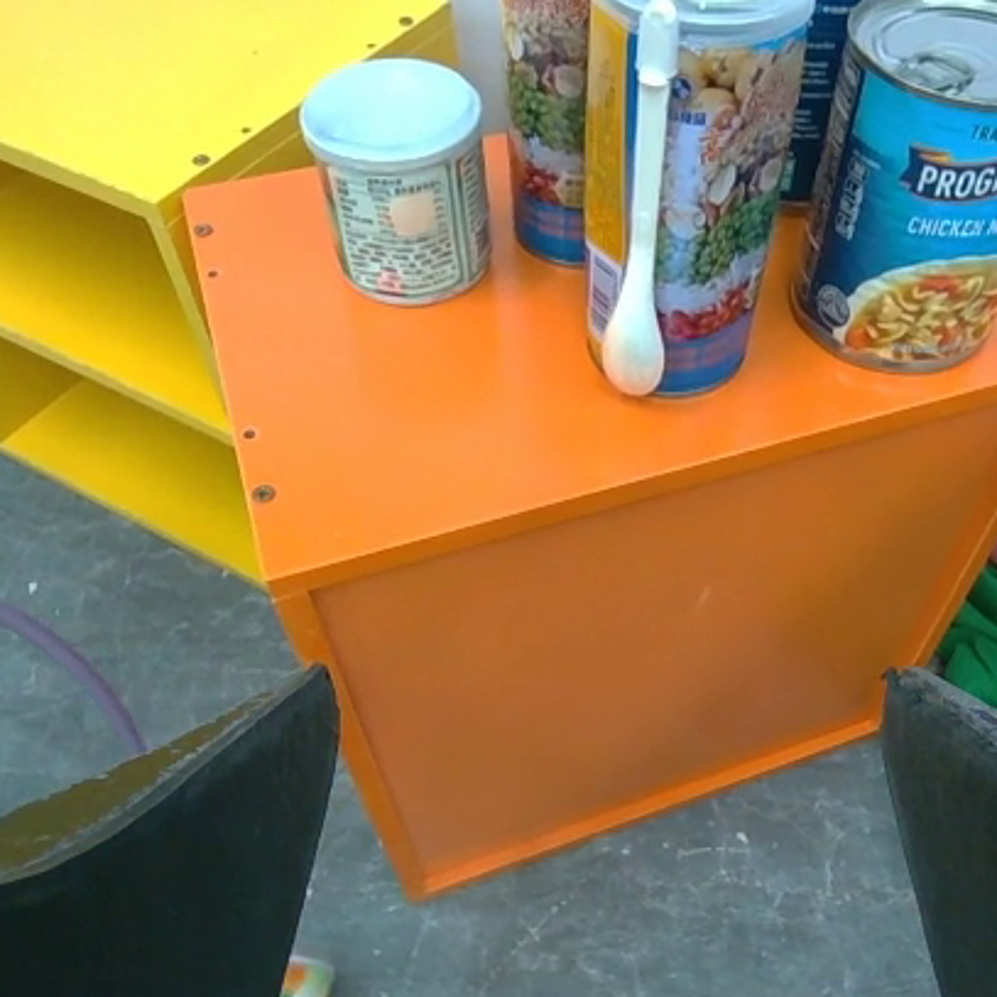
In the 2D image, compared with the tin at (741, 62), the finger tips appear lower.
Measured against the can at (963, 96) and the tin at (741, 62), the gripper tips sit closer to the tin.
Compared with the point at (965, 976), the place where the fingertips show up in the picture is higher.
